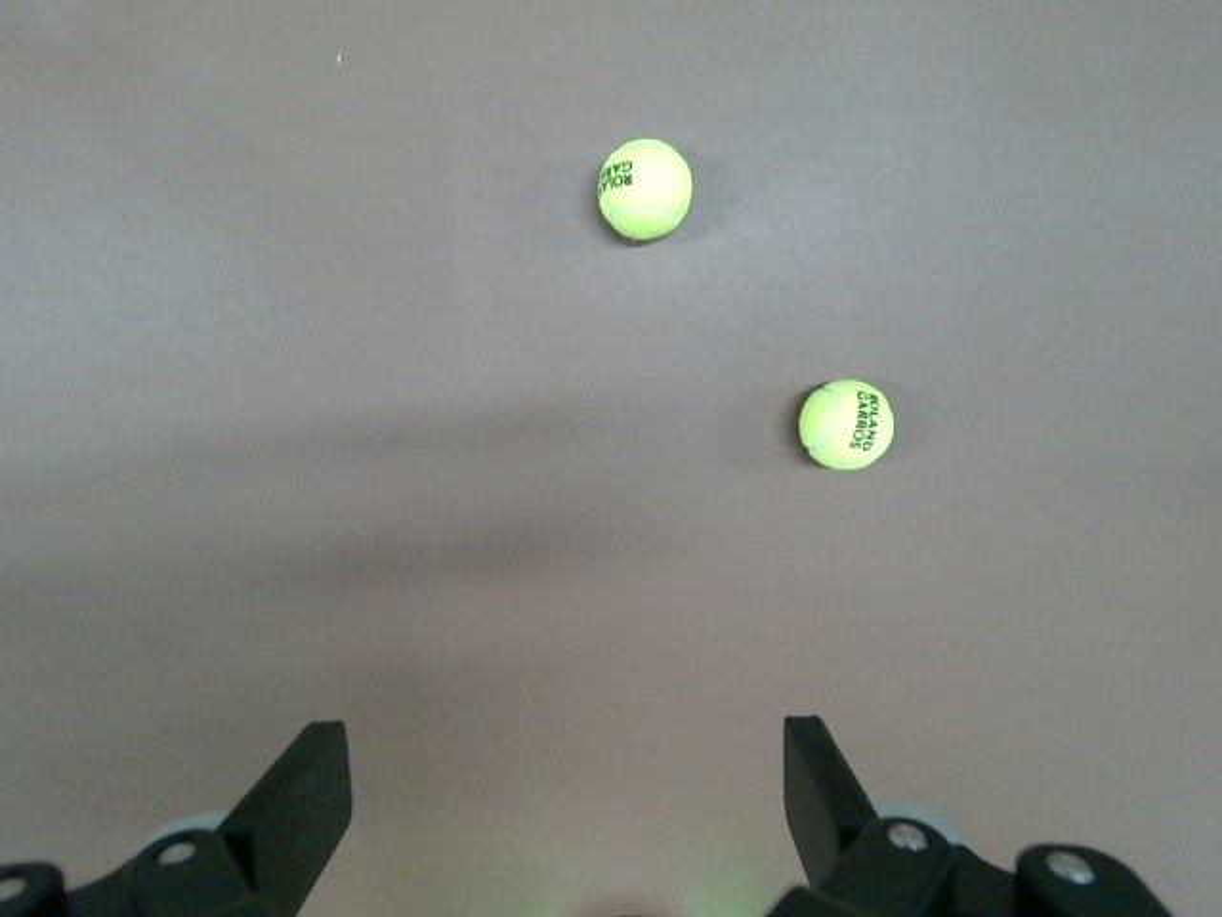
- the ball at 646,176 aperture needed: 6.6 cm
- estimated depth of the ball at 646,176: 50.2 cm
